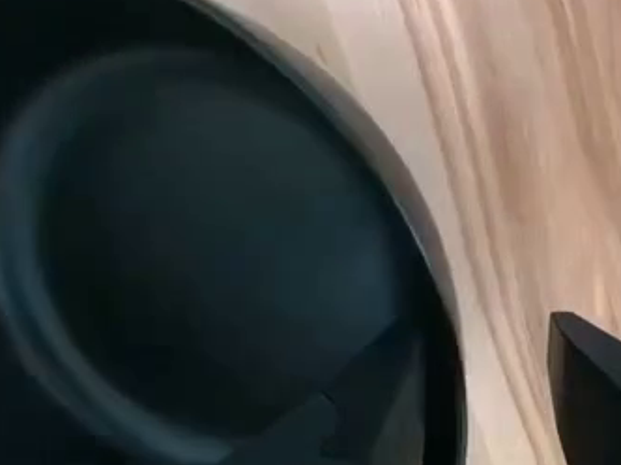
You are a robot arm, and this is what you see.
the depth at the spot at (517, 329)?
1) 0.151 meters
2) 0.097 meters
1) 0.151 meters
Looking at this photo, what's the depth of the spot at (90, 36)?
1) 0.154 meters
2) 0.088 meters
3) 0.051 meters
1) 0.154 meters
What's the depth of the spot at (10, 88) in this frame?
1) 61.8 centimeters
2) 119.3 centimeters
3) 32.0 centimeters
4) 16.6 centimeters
4) 16.6 centimeters
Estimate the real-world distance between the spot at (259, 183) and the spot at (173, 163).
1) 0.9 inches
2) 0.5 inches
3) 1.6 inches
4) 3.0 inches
1) 0.9 inches
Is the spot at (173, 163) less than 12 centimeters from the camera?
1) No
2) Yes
1) No
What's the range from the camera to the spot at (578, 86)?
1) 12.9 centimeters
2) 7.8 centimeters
1) 12.9 centimeters
